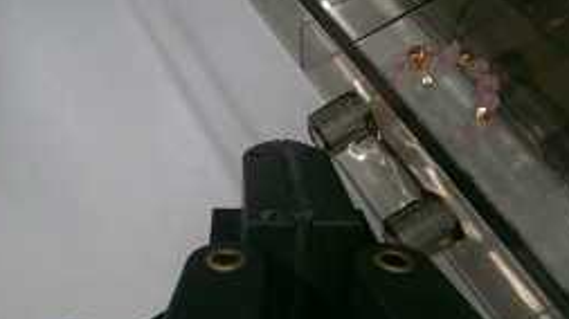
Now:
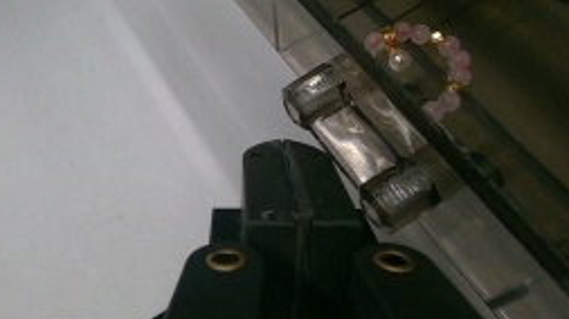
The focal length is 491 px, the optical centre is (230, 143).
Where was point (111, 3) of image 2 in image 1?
out of view
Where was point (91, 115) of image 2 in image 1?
[169, 73]
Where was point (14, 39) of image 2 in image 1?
out of view
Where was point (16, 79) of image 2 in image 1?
[93, 35]
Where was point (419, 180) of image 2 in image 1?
moved
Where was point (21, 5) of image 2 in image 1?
out of view
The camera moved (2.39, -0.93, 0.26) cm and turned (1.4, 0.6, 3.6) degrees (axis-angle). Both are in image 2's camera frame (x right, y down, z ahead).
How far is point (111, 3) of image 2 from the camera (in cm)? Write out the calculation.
Match in image 1: out of view, so can't triangulate
Depth by eye: about 19.3 cm
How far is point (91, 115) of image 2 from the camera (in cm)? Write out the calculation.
Match in image 1: (169, 73)
Lens distortion: small
Corrected for the turn = (169, 73) rotated by (-1.4, -0.6, -3.6) degrees = (160, 89)
Parallax in x = 160 - 91 = 69 px
Pixels from centre = 160 - 230 = -70 px
Depth = (focal length * move right - pixels from centre * move ahead) / parallax = (491 * 2.39 - (-70) * 0.26) / 69 = (1173.49 - (-18.2)) / 69 = 1191.69 / 69 = 17.3 cm
